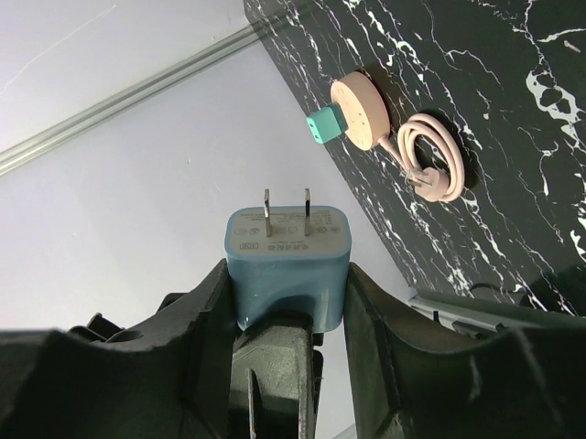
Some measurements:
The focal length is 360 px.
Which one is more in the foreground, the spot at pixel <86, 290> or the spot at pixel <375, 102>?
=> the spot at pixel <375, 102>
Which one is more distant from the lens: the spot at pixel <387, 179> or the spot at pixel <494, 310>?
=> the spot at pixel <387, 179>
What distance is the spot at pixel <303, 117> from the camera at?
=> 84.4 centimeters
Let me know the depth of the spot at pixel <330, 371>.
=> 79.0 centimeters
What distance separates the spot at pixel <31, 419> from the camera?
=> 3.7 centimeters
